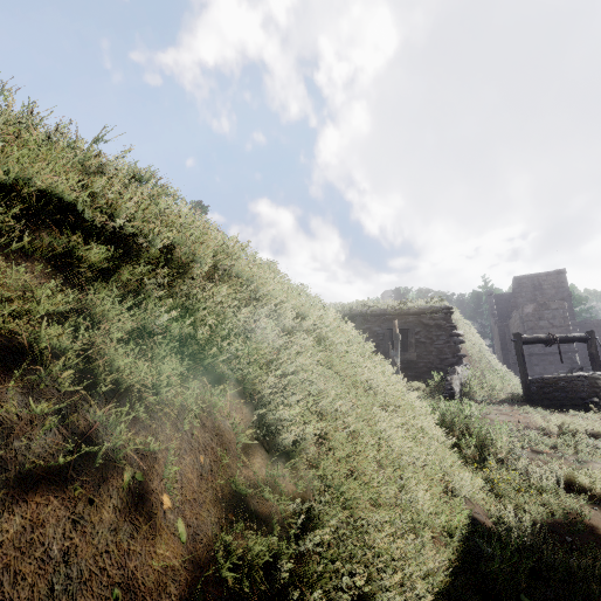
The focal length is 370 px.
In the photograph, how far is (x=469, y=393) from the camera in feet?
33.3

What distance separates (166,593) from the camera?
1326 mm

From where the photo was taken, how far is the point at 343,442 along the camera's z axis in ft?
8.23

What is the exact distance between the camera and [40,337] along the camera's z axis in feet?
4.72

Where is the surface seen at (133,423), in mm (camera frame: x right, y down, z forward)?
(-689, 515, 1555)

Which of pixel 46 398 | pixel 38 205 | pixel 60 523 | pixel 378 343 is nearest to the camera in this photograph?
pixel 60 523

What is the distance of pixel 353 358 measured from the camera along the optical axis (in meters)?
3.81

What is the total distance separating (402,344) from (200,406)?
15141 mm

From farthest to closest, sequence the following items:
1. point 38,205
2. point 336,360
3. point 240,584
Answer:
point 336,360 → point 38,205 → point 240,584

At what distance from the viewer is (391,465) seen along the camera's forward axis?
2949 millimetres

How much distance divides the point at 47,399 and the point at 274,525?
1.09 metres

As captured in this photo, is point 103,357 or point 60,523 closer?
point 60,523

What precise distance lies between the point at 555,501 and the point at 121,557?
4638 mm

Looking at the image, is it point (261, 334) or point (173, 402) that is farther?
point (261, 334)

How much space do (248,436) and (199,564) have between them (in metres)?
0.54

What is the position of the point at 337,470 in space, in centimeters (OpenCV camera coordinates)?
(23, 104, 224)

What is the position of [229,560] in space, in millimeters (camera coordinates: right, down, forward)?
(-290, 1075, 1519)

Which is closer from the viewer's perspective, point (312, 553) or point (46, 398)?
point (46, 398)

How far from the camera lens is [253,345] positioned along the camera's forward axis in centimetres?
236

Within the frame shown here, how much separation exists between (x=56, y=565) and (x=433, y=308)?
1345 centimetres

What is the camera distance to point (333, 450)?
2287 mm

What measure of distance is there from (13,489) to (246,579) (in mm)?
929

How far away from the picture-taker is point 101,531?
128 centimetres
